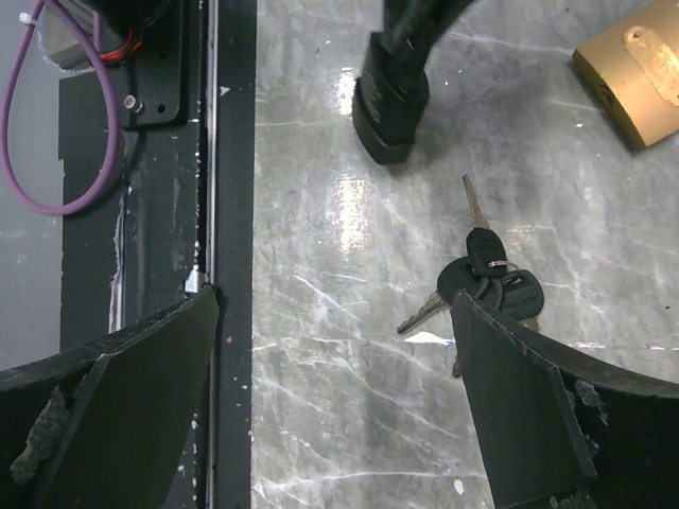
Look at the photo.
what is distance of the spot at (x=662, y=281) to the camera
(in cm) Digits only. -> 22.2
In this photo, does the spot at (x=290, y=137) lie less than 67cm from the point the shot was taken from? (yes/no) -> Yes
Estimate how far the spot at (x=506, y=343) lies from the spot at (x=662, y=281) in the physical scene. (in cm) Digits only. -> 18.1
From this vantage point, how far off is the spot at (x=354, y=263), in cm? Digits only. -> 26.5
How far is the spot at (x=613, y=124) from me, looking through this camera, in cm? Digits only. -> 23.2
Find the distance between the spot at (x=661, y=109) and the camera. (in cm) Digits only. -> 21.3
